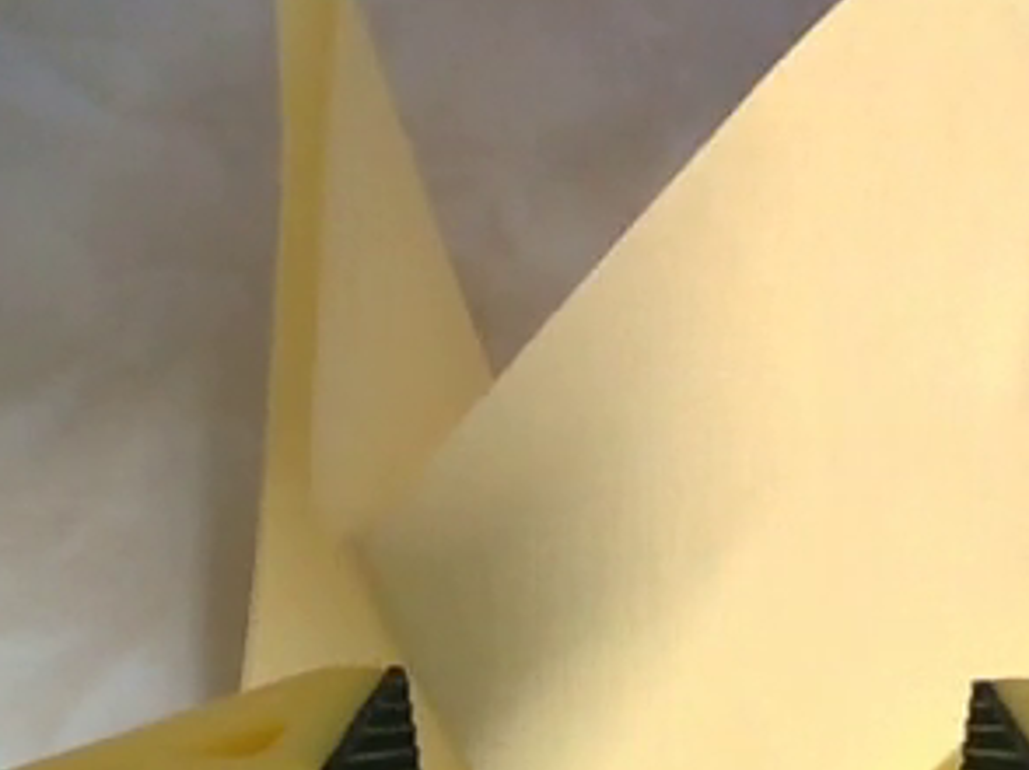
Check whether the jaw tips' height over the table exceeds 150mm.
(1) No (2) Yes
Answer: 1
